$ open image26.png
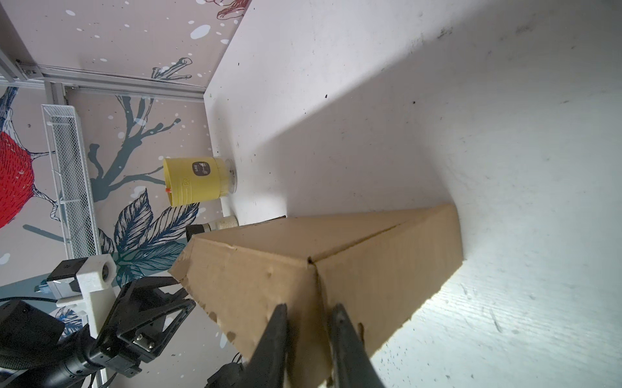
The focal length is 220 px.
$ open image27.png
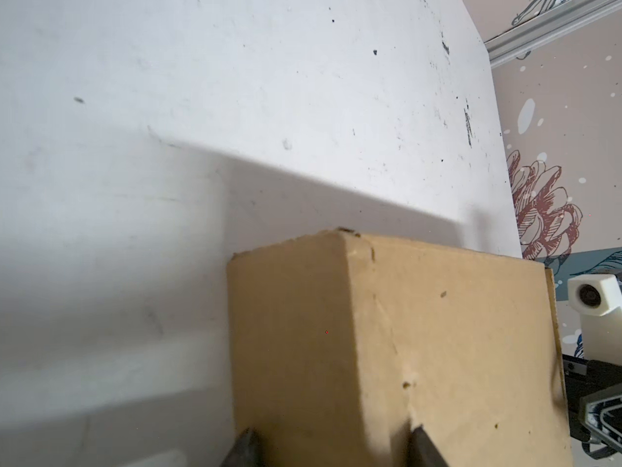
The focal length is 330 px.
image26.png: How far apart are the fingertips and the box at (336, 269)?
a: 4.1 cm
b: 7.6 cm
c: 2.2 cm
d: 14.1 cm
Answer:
c
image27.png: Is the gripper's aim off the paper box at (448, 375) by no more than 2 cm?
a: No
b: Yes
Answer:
a
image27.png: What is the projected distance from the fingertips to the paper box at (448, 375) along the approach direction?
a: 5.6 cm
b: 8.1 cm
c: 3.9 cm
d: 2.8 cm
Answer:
d
